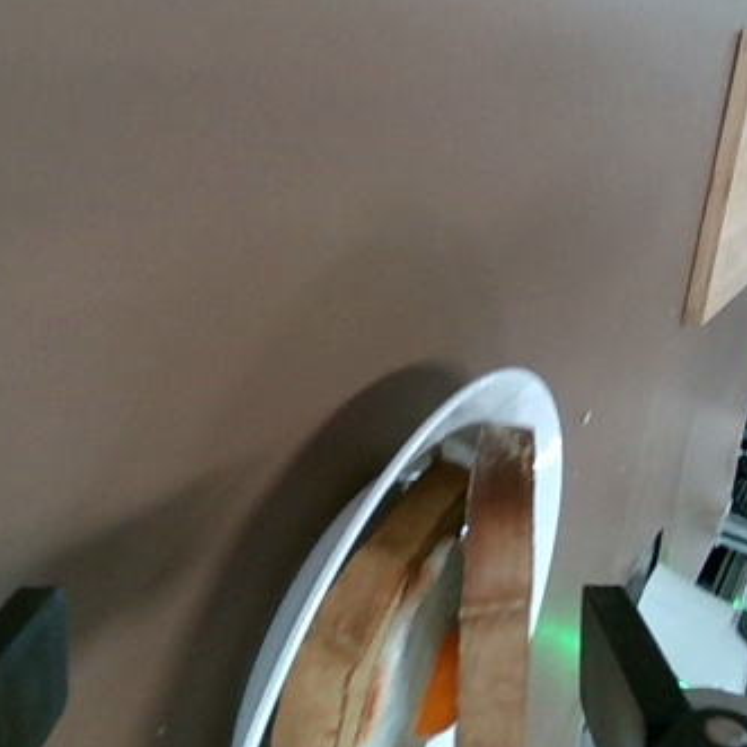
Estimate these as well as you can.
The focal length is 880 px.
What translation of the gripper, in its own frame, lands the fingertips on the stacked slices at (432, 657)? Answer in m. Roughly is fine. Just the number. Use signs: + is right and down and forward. (+0.03, +0.06, +0.10)
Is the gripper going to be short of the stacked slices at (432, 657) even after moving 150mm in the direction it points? No.
